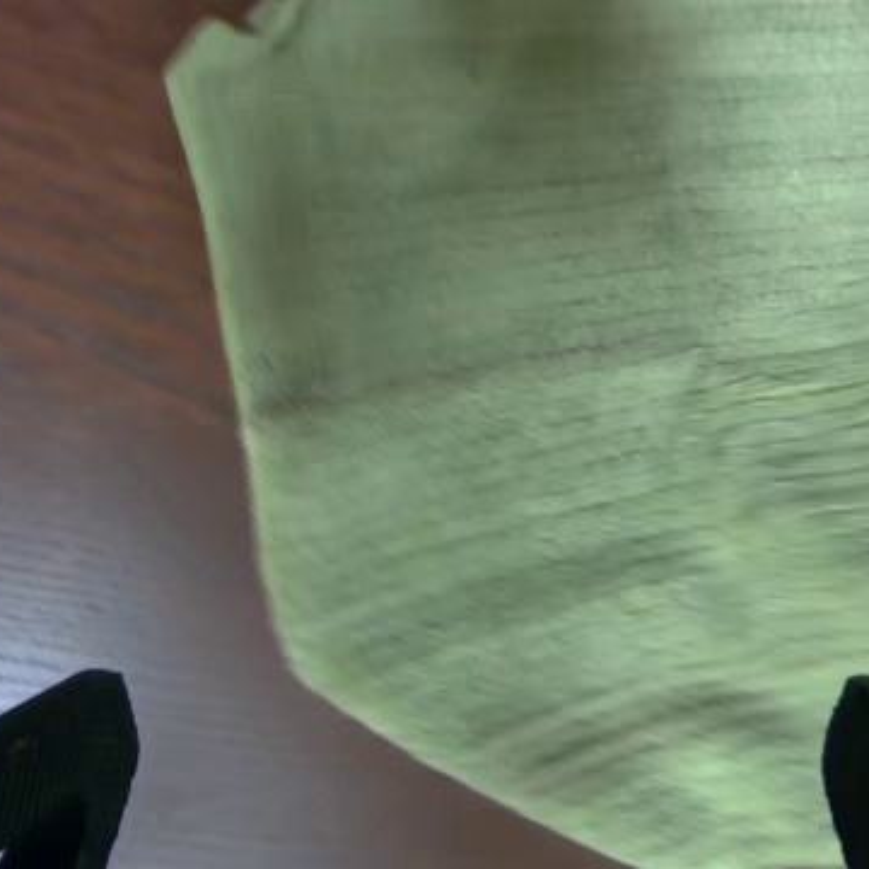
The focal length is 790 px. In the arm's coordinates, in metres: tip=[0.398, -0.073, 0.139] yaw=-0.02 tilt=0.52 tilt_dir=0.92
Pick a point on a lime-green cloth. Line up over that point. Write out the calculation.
Lime-green cloth: at (715, 445)
Going straight down, the gripper lands at: (312, 524)
Offset right in the picture ≈ 0.138 m
Offset up in the picture ≈ 0.023 m
Picture right, in the arm's axes = (cos(yaw), sin(yaw)) = (cos(-0.02), sin(-0.02)) = (1.000, -0.020)
Picture up, in the arm's axes = (-sin(yaw), cos(yaw)) = (0.020, 1.000)
Move = offset right × picture right + offset up × picture up = 0.138 × (1.000, -0.020) + 0.023 × (0.020, 1.000) = (0.138, 0.020) m
Target = tip + move = (0.398, -0.073) + (0.138, 0.020) = (0.536, -0.053) m
Length of the move = √(0.138² + 0.020²) = 0.139 m
Lined up already (within 0.02 m)? 0.139 ≥ 0.02, so no
